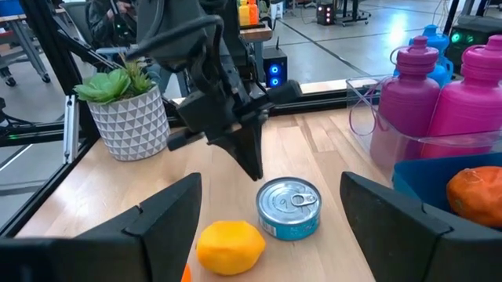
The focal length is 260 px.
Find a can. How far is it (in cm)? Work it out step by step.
Position in the image: (289, 205)
Edges: (256, 208), (320, 208)
Size in the image = 320 - 256 = 64 px
Actual size ≈ 8.1 cm
Depth = focal length * actual size / size in the image = 260 * 8.1 / 64 = 32.9 cm
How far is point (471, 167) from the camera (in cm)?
32.6
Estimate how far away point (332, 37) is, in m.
4.67
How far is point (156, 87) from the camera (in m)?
0.49
